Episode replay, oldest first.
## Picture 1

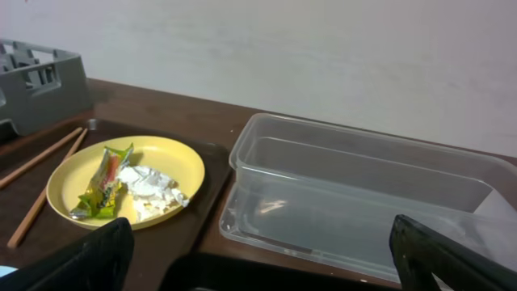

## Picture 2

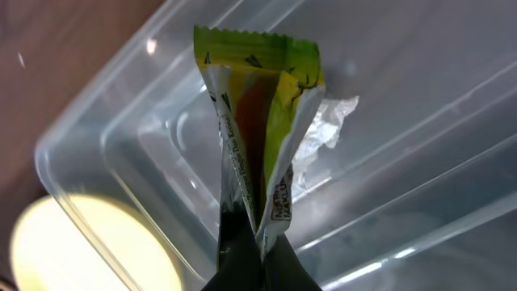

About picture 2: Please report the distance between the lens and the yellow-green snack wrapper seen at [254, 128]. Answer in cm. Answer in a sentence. It's roughly 9.2 centimeters from the lens.
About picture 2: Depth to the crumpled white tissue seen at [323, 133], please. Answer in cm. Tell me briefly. About 19.3 centimeters.
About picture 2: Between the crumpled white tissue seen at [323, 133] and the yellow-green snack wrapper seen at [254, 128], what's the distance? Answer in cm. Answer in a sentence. My estimate is 11.3 centimeters.
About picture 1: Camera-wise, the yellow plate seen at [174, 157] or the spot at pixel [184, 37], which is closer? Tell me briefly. the yellow plate seen at [174, 157]
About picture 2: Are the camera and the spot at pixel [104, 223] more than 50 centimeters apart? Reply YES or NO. NO
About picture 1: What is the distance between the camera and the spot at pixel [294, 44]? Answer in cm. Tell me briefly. 54.2 centimeters or so.
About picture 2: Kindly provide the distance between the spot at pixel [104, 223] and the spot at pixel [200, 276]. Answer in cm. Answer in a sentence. I get 10.6 centimeters.
